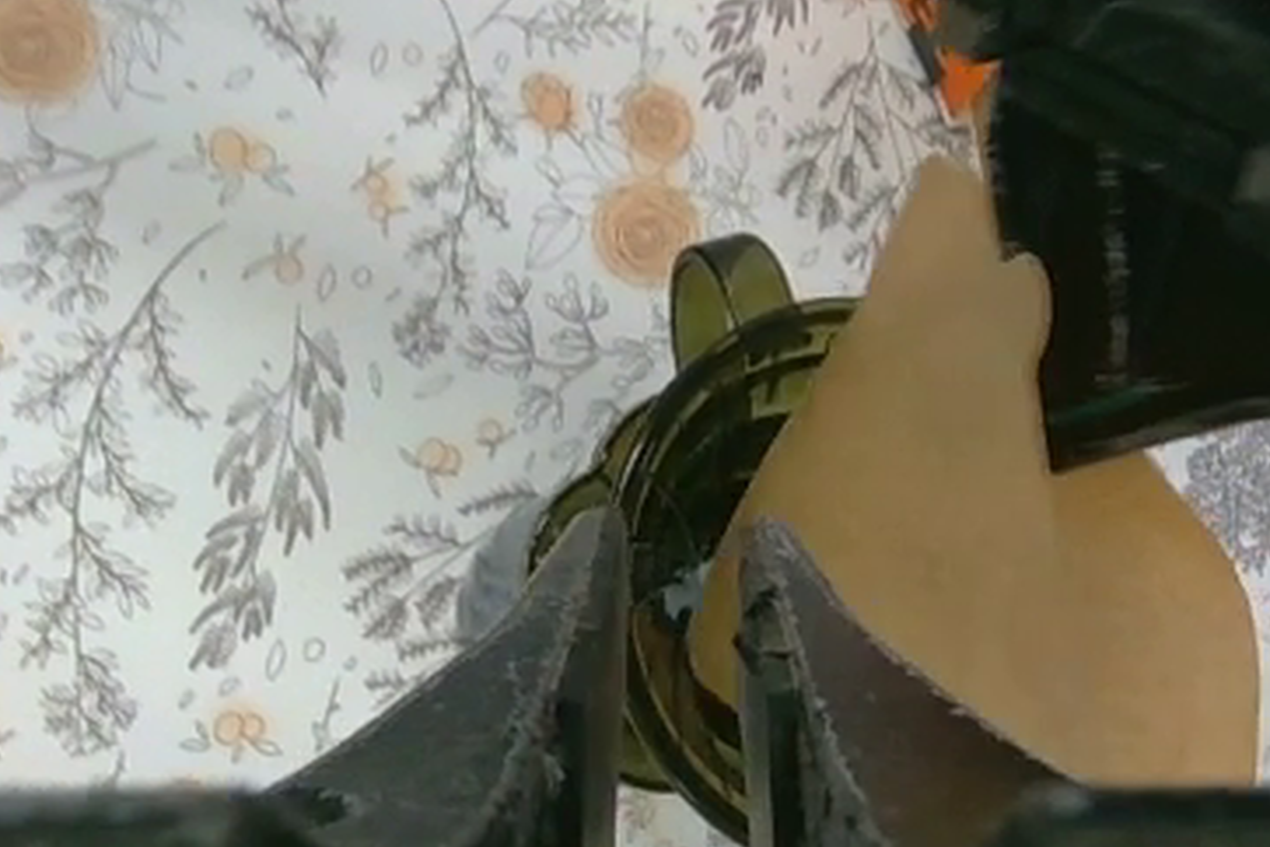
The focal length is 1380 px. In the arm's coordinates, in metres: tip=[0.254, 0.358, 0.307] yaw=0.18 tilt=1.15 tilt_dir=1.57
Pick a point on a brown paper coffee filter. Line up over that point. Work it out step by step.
Brown paper coffee filter: pixel (1072, 607)
Spot straight below the gripper: (332, 654)
Offset right in the image ≈ 0.093 m
Offset up in the image ≈ -0.001 m
Image right, in the arm's axes = (cos(yaw), sin(yaw)) = (cos(0.18), sin(0.18)) = (0.984, 0.179)
Image up, in the arm's axes = (-sin(yaw), cos(yaw)) = (-0.179, 0.984)
Move = offset right · image right + offset up · image up = 0.093 · (0.984, 0.179) + (-0.001) · (-0.179, 0.984) = (0.092, 0.016) m
Target = tip + move = (0.254, 0.358) + (0.092, 0.016) = (0.346, 0.374) m
Distance to move = √(0.092² + 0.016²) = 0.093 m
Lined up before moving (within 0.02 m)? 0.093 ≥ 0.02, so no
